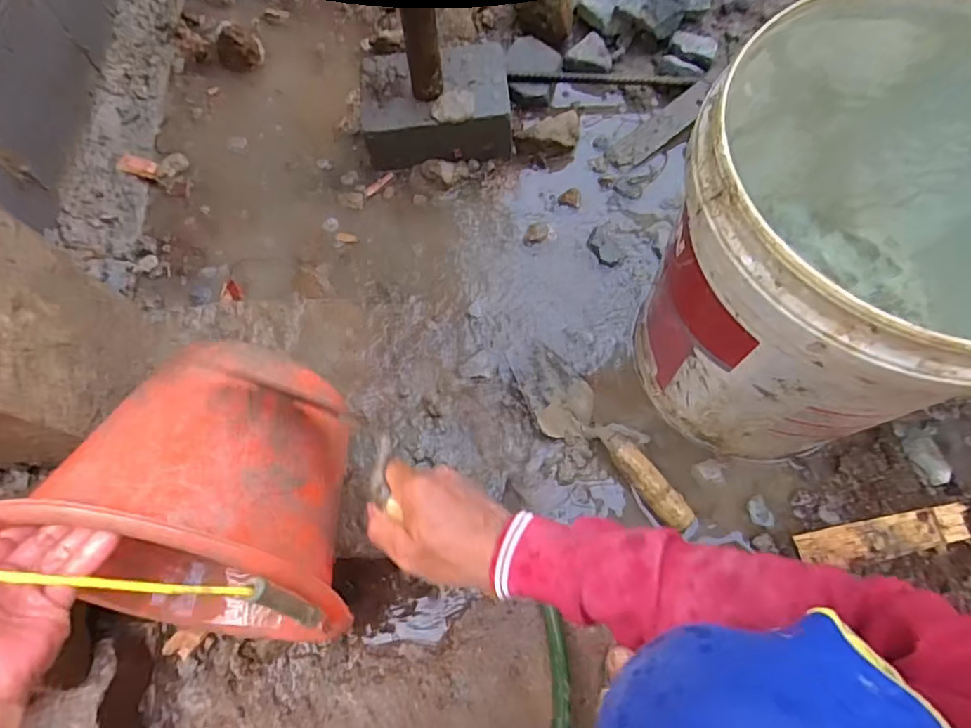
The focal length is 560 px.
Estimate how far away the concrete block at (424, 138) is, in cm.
79.9
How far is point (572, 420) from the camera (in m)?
0.634
